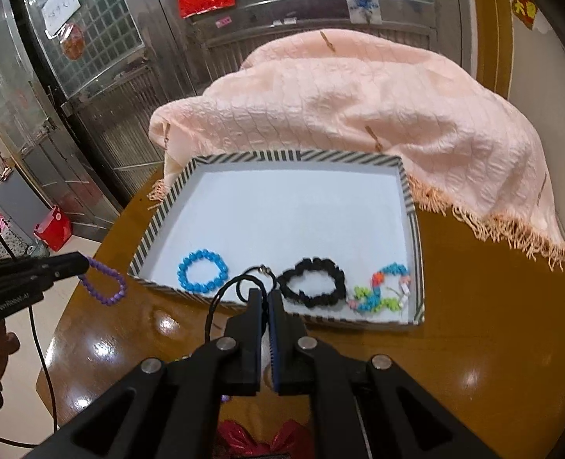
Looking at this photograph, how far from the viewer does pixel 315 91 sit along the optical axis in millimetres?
324

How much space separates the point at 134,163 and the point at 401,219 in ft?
3.890

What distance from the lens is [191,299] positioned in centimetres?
24.0

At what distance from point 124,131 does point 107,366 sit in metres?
1.012

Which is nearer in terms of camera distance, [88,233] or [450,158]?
[450,158]

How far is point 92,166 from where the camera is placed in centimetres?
98.8

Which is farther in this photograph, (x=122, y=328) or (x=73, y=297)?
(x=73, y=297)

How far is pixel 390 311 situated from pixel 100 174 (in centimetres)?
147.5

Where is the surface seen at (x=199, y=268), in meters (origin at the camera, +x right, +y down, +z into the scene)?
(-0.103, 0.048, 0.282)

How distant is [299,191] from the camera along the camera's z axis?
1.088 feet

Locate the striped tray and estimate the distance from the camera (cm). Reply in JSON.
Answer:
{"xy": [410, 209], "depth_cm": 24.8}

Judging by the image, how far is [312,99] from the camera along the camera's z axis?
319 mm

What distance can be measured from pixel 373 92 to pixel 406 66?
0.091 meters

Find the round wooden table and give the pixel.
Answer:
(498, 318)

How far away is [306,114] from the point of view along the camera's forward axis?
32.1cm

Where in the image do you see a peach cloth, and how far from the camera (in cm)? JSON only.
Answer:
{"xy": [368, 111], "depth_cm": 31.0}

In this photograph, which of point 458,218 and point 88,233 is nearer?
point 458,218

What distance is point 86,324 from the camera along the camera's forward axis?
0.250m

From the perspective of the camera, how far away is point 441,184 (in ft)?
0.972

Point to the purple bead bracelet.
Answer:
(105,283)

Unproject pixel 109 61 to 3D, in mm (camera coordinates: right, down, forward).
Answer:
(-629, -647, 550)
